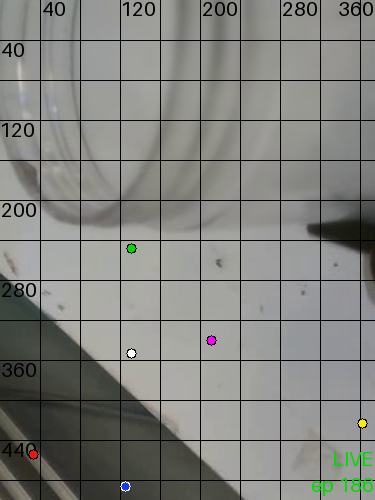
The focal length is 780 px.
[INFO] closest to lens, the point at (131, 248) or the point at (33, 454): the point at (131, 248)
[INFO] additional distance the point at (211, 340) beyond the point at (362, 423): 0.056 meters
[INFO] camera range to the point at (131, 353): 0.399 meters
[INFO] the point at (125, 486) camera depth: 0.654 meters
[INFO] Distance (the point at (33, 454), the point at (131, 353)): 0.185 meters
